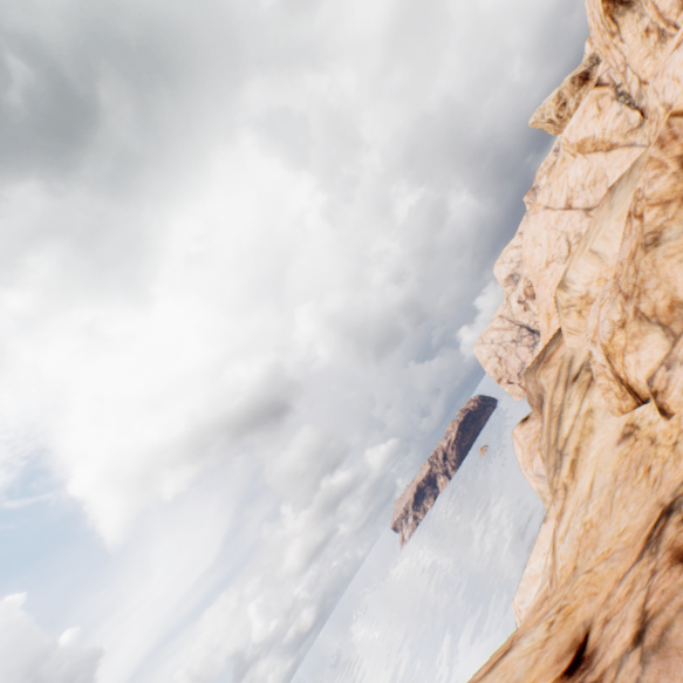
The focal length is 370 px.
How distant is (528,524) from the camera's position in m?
75.2

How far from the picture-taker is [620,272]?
8.62m

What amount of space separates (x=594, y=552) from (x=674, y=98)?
9.39 meters

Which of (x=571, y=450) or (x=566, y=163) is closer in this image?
(x=571, y=450)

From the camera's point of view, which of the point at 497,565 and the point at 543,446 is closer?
the point at 543,446

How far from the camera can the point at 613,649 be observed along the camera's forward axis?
13.1ft

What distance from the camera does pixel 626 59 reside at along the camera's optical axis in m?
12.5

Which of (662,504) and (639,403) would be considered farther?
(639,403)

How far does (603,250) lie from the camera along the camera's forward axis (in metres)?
9.97

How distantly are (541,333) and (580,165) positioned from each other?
988cm

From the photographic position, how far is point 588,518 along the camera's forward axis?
26.3ft

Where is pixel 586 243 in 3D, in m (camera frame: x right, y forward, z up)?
(7.20, 11.03, 2.90)

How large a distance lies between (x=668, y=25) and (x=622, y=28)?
200 cm

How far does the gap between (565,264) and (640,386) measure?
17.4 m

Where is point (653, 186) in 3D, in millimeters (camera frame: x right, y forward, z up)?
(6335, 7626, 3147)

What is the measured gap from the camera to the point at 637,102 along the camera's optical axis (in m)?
12.5

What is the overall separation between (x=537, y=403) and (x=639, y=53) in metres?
12.8

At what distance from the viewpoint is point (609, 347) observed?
29.5 feet

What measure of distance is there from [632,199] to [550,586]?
9.49m

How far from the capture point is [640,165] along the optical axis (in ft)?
31.0

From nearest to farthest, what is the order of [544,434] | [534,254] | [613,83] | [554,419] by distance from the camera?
[554,419]
[544,434]
[613,83]
[534,254]

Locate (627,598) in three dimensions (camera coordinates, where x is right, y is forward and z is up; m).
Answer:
(3.33, 4.46, -2.97)

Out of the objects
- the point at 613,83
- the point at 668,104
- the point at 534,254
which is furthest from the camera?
the point at 534,254
